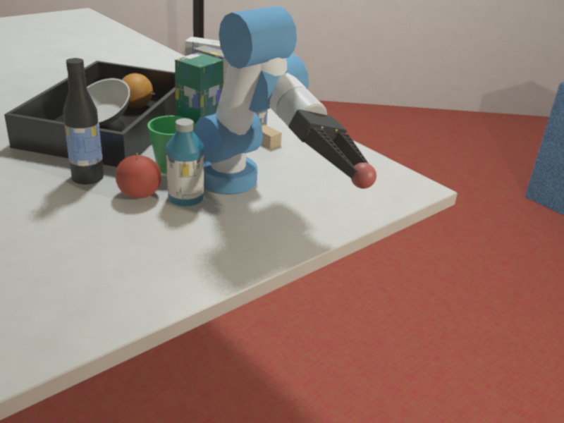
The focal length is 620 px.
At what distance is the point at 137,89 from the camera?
56.90 inches

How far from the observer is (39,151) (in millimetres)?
1270

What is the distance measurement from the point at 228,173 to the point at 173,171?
0.118 metres

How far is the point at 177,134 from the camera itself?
1.081 metres

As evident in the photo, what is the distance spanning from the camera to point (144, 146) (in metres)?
1.310

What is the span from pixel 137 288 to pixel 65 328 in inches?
4.77

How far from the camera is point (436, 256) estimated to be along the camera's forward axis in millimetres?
2432

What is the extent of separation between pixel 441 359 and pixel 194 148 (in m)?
1.226

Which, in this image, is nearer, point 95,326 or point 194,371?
point 95,326

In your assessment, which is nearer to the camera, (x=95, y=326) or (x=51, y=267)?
(x=95, y=326)

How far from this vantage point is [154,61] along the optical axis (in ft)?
5.955

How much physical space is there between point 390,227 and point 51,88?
0.815 metres

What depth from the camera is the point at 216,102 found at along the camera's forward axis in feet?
4.084

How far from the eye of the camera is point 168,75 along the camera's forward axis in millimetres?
1527

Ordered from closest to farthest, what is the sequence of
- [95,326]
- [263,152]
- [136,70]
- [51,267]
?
[95,326] < [51,267] < [263,152] < [136,70]

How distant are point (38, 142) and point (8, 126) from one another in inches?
2.73

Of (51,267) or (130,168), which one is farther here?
(130,168)

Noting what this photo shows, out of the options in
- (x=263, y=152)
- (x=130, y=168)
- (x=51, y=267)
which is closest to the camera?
(x=51, y=267)

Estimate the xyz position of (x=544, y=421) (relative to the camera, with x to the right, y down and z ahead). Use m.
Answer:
(0.747, 0.598, 1.758)

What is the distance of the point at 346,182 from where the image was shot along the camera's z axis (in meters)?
1.248

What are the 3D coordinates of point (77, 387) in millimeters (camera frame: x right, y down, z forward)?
(-581, 499, 1756)

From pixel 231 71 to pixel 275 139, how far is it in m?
0.327

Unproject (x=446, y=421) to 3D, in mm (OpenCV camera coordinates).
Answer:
(463, 589, 1737)
